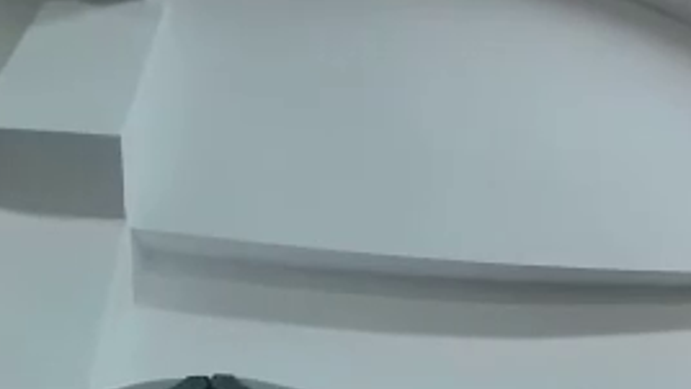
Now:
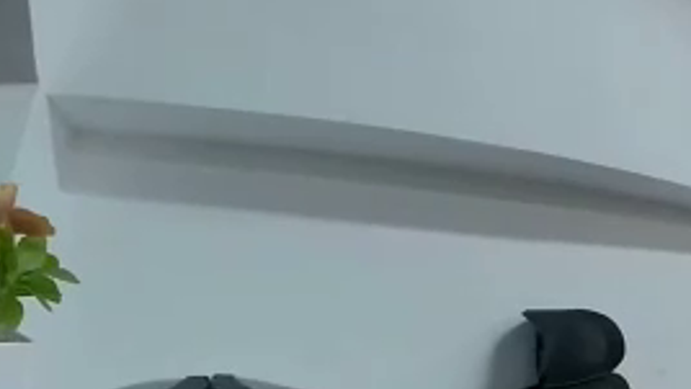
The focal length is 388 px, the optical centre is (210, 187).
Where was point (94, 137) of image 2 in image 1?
[164, 259]
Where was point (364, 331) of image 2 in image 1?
out of view
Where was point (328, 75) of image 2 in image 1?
[364, 213]
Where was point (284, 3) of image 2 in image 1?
[325, 148]
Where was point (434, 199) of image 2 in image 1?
[455, 309]
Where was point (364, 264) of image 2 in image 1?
[396, 368]
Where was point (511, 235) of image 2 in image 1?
[524, 335]
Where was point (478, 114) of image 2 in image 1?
[490, 238]
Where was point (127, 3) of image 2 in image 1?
[195, 148]
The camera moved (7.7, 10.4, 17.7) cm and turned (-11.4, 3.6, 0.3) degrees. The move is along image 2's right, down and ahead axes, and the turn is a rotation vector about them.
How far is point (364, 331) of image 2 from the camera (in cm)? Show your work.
Match in image 1: out of view, so can't triangulate
Estimated depth ≈ 74.7 cm
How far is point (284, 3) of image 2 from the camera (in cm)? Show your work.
Match in image 1: (325, 148)
Lens distortion: too large to triangulate
Estimated depth ≈ 80.6 cm
